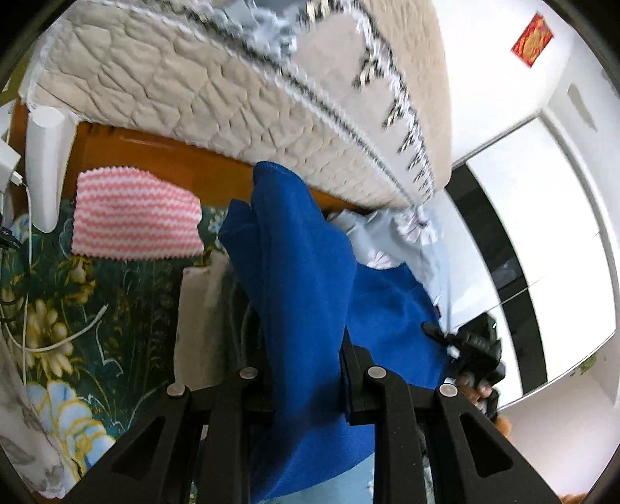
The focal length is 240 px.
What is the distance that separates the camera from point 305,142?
36.7 centimetres

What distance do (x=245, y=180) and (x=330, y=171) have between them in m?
0.191

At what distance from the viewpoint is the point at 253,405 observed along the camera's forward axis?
0.221ft

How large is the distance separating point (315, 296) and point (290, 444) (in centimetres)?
5.8

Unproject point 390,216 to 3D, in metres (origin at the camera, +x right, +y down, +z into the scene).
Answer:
(0.286, -0.172, 0.801)

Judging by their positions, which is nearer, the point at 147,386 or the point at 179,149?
the point at 147,386

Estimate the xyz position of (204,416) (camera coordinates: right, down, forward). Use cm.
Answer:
(-3.5, 5.0, 6.2)

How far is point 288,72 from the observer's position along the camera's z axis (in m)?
0.213

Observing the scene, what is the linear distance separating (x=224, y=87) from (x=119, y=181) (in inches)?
7.83

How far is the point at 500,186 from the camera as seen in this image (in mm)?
1220

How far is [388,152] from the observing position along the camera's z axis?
524mm

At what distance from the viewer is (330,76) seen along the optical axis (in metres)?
0.242

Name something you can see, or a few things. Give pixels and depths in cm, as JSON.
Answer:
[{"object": "pink-and-white zigzag knit", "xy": [135, 216], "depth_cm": 27.1}, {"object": "quilted beige headboard", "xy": [240, 101], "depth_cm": 23.2}, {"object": "blue sweatshirt", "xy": [302, 271], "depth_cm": 9.5}]

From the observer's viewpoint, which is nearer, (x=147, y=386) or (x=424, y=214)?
(x=147, y=386)

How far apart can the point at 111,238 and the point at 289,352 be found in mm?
313

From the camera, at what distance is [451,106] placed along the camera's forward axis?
1.580 ft

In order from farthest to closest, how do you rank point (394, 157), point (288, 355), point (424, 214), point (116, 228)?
point (424, 214) → point (394, 157) → point (116, 228) → point (288, 355)

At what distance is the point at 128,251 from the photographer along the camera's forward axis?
0.852 feet
